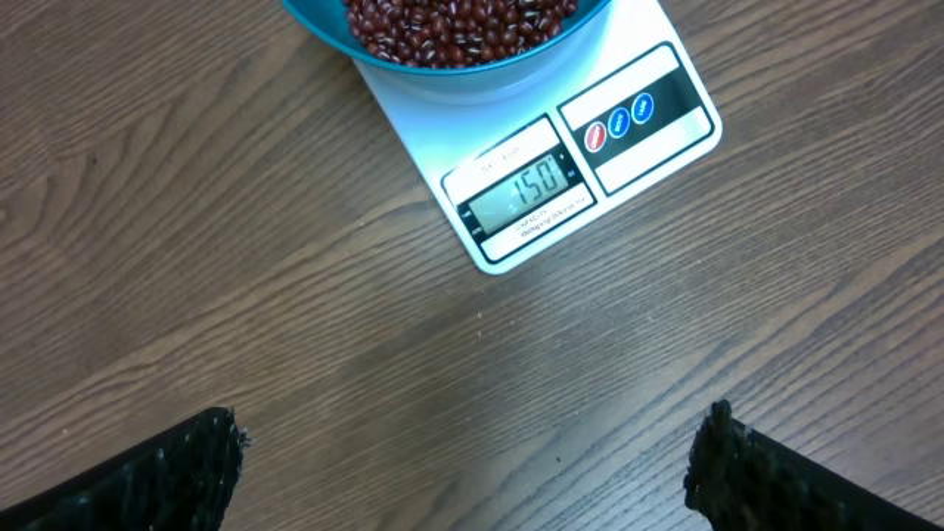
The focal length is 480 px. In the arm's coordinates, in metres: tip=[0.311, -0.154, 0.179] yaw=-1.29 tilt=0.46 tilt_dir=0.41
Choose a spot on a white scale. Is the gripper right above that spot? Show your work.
White scale: pixel (536, 149)
Where the gripper would land: (493, 323)
Offset right in the picture ≈ 0.024 m
Offset up in the picture ≈ 0.096 m
Picture right, in the arm's axes = (cos(yaw), sin(yaw)) = (cos(-1.29), sin(-1.29)) = (0.277, -0.961)
Picture up, in the arm's axes = (-sin(yaw), cos(yaw)) = (0.961, 0.277)
Move = offset right · picture right + offset up · picture up = 0.024 · (0.277, -0.961) + 0.096 · (0.961, 0.277) = (0.099, 0.004) m
New position = tip + move = (0.311, -0.154) + (0.099, 0.004) = (0.410, -0.150) m
Distance to move = √(0.099² + 0.004²) = 0.099 m
Lined up (within 0.02 m)? 0.099 ≥ 0.02, so no
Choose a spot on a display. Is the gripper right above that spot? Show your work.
Display: pixel (525, 191)
Where the gripper would land: (493, 323)
Offset right in the picture ≈ 0.017 m
Offset up in the picture ≈ 0.075 m
Picture right, in the arm's axes = (cos(yaw), sin(yaw)) = (cos(-1.29), sin(-1.29)) = (0.277, -0.961)
Picture up, in the arm's axes = (-sin(yaw), cos(yaw)) = (0.961, 0.277)
Move = offset right · picture right + offset up · picture up = 0.017 · (0.277, -0.961) + 0.075 · (0.961, 0.277) = (0.077, 0.004) m
New position = tip + move = (0.311, -0.154) + (0.077, 0.004) = (0.388, -0.150) m
Distance to move = √(0.077² + 0.004²) = 0.077 m
Lined up (within 0.02 m)? 0.077 ≥ 0.02, so no
